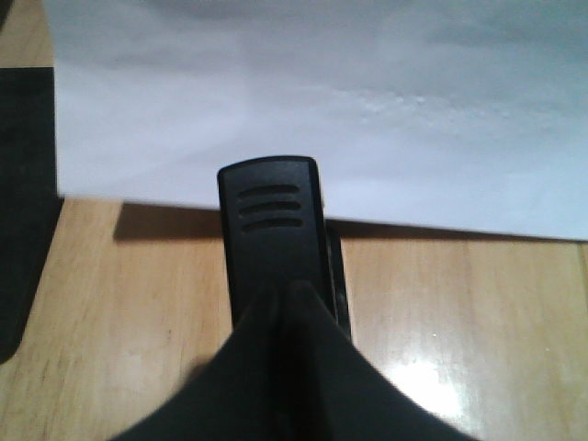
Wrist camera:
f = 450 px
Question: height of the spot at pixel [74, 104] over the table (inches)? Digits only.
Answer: 0.8

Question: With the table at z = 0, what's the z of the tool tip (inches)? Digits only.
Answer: 3.4

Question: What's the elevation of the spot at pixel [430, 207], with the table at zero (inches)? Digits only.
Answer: 0.0

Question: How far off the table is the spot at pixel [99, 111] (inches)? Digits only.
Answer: 0.9

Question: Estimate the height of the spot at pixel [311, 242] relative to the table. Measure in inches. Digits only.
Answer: 3.0

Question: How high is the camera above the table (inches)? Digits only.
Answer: 8.2

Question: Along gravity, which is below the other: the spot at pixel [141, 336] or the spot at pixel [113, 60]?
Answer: spot at pixel [141, 336]

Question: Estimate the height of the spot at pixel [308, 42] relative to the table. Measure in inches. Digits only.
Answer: 0.7

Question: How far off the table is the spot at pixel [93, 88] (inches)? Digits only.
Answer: 1.1

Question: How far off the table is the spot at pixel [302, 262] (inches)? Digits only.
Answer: 3.0

